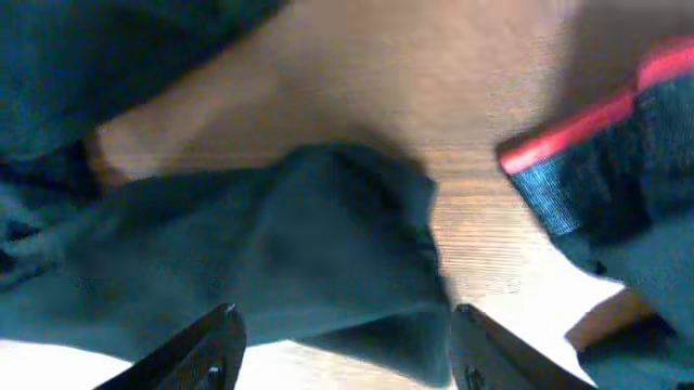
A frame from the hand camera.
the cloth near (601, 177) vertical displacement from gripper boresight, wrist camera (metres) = up: 0.008
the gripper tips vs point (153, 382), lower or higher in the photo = higher
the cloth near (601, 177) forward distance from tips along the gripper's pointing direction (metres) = 0.086
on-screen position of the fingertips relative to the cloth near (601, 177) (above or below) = below
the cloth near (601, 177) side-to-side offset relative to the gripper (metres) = right: 0.124
